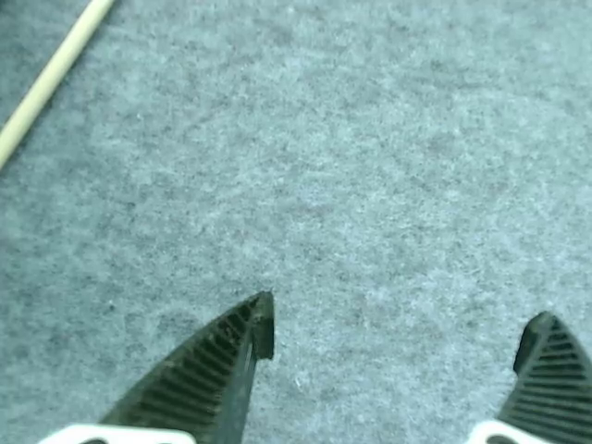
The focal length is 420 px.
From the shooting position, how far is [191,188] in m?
0.15

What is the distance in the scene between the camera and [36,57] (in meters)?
0.16

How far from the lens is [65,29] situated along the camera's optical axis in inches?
6.26

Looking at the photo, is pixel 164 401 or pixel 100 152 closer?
pixel 164 401

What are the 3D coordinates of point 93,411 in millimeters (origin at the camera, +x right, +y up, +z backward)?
(-68, -61, -136)

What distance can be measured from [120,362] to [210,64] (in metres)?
0.11

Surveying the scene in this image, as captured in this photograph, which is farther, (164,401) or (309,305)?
(309,305)

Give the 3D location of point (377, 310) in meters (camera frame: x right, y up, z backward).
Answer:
(0.027, -0.032, -0.150)

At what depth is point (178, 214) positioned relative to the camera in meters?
0.15

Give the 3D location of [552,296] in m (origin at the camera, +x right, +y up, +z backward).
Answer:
(0.094, -0.028, -0.158)

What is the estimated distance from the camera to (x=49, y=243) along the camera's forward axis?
0.14m

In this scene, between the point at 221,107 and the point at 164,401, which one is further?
the point at 221,107

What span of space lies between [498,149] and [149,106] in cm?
13.6

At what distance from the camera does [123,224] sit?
14.7 cm

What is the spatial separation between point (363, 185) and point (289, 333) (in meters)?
0.06

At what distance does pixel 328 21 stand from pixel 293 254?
0.10m

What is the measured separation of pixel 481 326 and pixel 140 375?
12.1 centimetres

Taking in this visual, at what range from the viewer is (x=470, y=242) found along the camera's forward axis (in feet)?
0.52

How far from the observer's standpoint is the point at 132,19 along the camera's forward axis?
0.16 metres

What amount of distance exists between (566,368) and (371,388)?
0.08 meters

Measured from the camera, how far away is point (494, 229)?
160 mm
